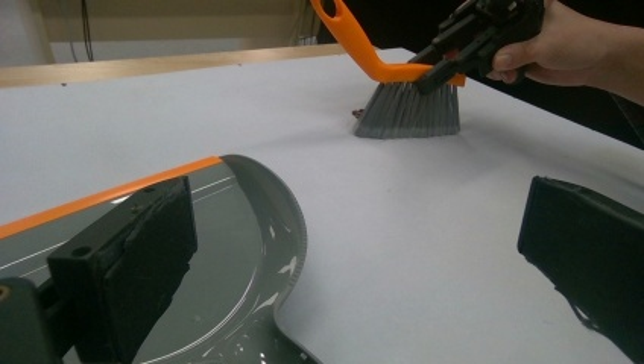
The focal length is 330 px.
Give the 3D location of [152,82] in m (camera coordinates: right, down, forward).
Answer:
(-0.186, -0.109, 0.359)

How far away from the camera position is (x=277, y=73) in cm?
44.9

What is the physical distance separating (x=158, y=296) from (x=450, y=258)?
0.211 meters

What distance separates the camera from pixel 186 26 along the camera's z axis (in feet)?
4.676

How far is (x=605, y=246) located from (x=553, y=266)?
1.5cm

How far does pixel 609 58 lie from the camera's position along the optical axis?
320 millimetres

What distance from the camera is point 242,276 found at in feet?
0.618

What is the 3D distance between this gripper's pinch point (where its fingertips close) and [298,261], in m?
0.071

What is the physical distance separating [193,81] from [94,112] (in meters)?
0.117

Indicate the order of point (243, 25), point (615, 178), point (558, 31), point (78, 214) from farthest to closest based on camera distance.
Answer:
point (243, 25) > point (615, 178) > point (558, 31) > point (78, 214)

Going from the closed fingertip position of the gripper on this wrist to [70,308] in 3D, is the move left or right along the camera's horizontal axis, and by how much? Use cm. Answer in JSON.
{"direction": "left", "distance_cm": 5.2}

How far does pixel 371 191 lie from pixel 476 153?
16.7cm

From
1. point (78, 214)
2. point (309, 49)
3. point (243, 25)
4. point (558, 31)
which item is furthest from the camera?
point (243, 25)

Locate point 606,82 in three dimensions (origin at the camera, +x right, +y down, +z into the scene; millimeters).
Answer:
(295, -103, 339)

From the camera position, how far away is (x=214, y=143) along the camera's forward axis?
29.1 centimetres

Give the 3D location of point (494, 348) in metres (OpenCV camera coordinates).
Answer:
(0.098, 0.095, 0.187)

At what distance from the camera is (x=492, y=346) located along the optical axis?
0.616 ft

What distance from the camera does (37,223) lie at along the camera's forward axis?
0.181 meters

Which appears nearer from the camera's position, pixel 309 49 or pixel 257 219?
pixel 257 219

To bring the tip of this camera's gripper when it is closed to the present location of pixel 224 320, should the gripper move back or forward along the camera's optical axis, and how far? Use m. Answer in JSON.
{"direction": "forward", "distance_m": 0.056}

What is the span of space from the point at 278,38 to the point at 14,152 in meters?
1.673

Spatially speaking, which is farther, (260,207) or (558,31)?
(558,31)

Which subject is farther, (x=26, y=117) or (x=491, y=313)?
(x=26, y=117)

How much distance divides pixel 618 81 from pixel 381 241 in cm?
31.2

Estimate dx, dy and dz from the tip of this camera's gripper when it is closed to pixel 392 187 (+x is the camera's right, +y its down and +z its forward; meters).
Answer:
(0.052, 0.003, 0.179)

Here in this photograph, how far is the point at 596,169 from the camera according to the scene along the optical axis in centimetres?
40.0

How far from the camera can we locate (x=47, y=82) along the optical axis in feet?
1.103
